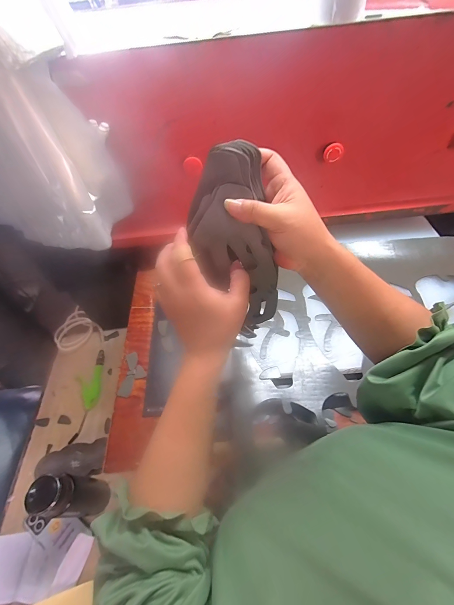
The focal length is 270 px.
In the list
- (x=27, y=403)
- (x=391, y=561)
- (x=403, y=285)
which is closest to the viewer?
(x=391, y=561)

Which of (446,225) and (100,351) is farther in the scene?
(100,351)

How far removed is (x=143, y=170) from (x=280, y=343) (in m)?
0.511

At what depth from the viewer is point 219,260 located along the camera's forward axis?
0.300 meters

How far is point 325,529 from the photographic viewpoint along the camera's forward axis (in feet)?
0.723

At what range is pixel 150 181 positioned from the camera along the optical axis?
670 mm

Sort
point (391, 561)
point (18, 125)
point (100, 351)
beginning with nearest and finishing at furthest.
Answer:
point (391, 561)
point (18, 125)
point (100, 351)

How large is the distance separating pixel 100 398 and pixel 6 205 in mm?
574

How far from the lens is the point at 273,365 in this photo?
0.531 metres

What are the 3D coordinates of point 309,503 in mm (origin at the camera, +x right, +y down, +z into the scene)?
(76, 186, 250)

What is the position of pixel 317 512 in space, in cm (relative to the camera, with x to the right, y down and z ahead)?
(8.0, 18.5, 23.8)

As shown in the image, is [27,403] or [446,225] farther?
[27,403]

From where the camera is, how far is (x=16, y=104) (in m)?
0.341

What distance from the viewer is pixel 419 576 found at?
16.2 centimetres

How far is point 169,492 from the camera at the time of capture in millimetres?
269

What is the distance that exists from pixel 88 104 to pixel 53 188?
0.230m

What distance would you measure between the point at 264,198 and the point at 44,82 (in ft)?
1.140

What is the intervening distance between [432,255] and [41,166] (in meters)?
0.808

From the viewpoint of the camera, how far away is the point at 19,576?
1.947 feet

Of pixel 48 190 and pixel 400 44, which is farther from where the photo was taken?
pixel 400 44

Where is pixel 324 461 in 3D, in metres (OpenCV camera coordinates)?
(0.106, 0.173, 0.294)

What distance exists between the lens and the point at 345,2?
408 millimetres

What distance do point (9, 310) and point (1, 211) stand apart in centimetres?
87.3
